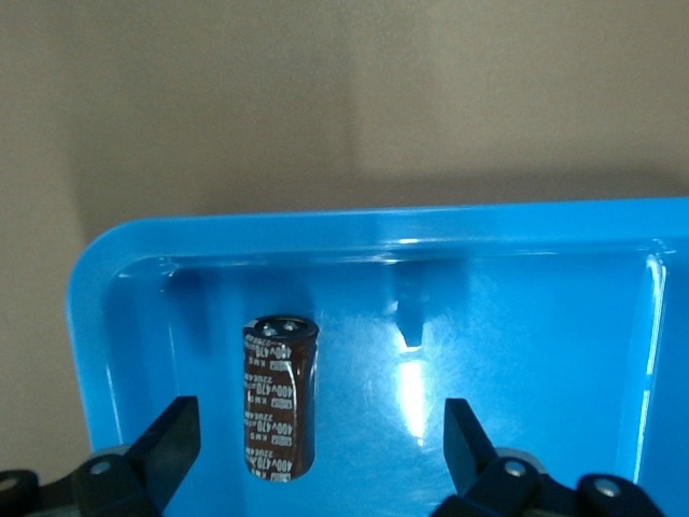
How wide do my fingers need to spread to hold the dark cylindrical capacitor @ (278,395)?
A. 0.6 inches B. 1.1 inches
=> B.
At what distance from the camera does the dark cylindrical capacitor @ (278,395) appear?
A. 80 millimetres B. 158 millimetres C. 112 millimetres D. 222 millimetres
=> B.
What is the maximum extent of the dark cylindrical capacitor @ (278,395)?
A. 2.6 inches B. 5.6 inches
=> A.
